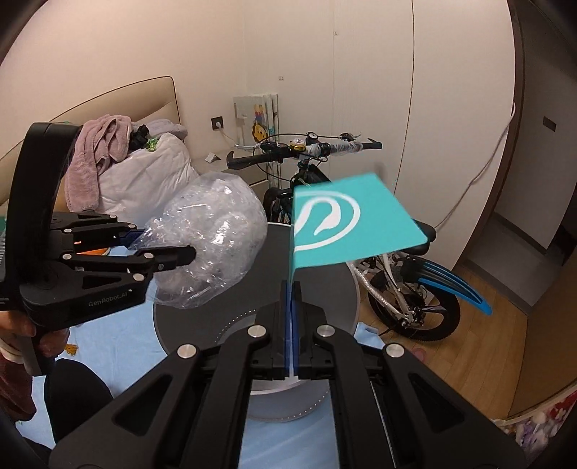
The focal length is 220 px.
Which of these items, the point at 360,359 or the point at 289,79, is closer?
the point at 360,359

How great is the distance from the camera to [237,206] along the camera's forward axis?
0.19 metres

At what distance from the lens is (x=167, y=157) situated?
749 mm

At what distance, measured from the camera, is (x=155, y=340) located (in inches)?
16.39

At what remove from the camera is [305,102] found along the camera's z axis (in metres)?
1.04

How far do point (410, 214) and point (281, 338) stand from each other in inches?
37.16

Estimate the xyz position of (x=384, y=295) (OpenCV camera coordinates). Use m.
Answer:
(0.389, 0.256, 0.818)

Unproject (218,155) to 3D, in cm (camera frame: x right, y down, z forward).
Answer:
(-48.0, -53.0, 140.9)

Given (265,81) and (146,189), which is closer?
(146,189)

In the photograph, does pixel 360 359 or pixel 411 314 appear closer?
pixel 360 359

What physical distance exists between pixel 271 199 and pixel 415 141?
779 mm

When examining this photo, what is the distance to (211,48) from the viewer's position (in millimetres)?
987

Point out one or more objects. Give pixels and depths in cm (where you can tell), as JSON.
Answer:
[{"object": "pink towel", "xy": [94, 162]}, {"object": "box", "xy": [346, 220], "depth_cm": 10.3}, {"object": "bag", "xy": [213, 245], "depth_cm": 17.2}]

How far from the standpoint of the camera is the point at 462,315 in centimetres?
91.9

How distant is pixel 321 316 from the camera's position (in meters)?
0.09

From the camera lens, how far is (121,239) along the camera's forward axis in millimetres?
145

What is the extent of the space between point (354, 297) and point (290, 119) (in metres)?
1.22

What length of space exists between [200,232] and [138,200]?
0.72 metres
